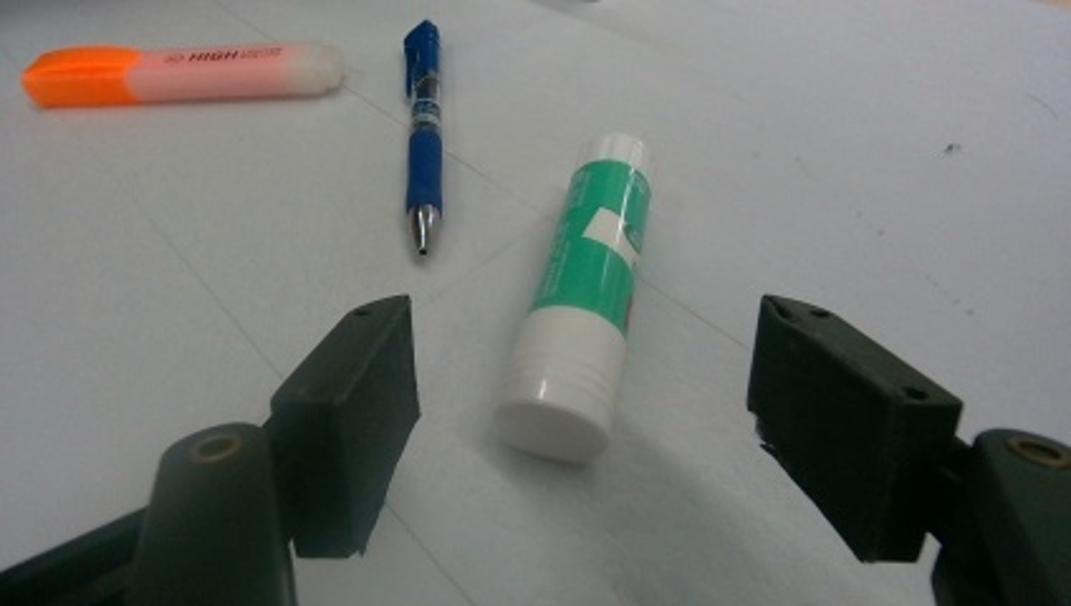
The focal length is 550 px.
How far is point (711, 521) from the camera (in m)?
0.120
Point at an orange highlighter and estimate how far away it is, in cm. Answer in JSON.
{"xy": [84, 74], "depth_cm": 21.2}
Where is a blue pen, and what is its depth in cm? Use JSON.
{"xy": [423, 41], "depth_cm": 23.4}
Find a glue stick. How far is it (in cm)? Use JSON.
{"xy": [564, 377], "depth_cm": 11.3}
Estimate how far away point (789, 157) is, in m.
0.201
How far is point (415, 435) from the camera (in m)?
0.132
